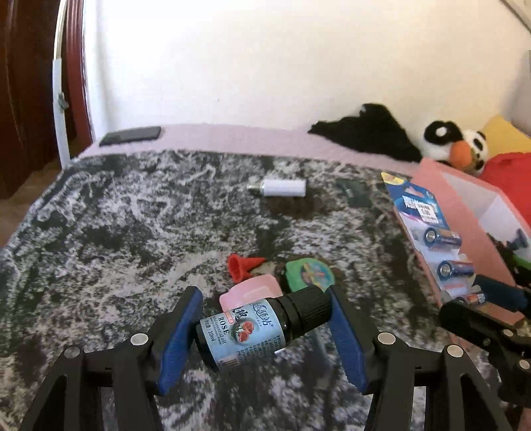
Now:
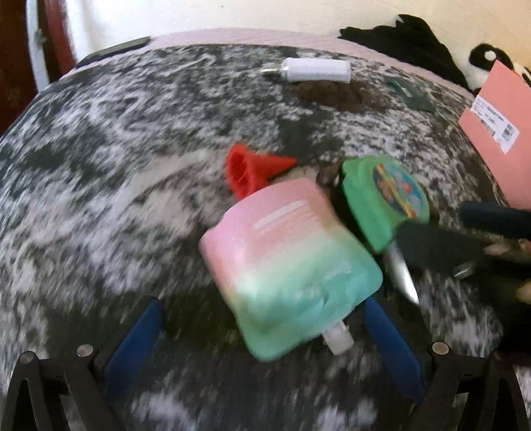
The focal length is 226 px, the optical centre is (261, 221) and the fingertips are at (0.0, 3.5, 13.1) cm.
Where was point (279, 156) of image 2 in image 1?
[255, 257]
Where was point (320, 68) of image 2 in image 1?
[285, 188]
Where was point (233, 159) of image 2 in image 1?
[231, 261]
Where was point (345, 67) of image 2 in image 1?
[302, 186]
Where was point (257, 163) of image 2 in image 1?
[243, 263]
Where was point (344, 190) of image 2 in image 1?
[286, 277]
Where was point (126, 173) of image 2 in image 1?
[171, 262]
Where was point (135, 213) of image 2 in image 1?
[182, 285]
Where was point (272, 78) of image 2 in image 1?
[254, 192]
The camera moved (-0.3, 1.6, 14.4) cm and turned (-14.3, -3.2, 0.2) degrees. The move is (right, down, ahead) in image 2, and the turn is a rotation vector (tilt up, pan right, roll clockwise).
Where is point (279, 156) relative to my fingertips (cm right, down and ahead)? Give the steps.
In image 1: (255, 257)
Lens distortion: too large to triangulate
Depth ≈ 15.2 cm
Right of the camera ≈ 1.3 cm
Down from the camera ≈ -4.5 cm
Offset = (right, down, depth) - fingertips = (1.3, -4.5, 15.2) - (0.0, 3.5, 13.1) = (1.3, -8.0, 2.1) cm
Is that point where the fingertips would close? no
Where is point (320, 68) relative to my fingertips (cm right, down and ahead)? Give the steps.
In image 1: (285, 188)
Lens distortion: too large to triangulate
Depth ≈ 18.9 cm
Right of the camera ≈ 6.1 cm
Down from the camera ≈ -15.7 cm
Offset = (right, down, depth) - fingertips = (6.1, -15.7, 18.9) - (0.0, 3.5, 13.1) = (6.1, -19.2, 5.8) cm
Is that point where the fingertips would close? no
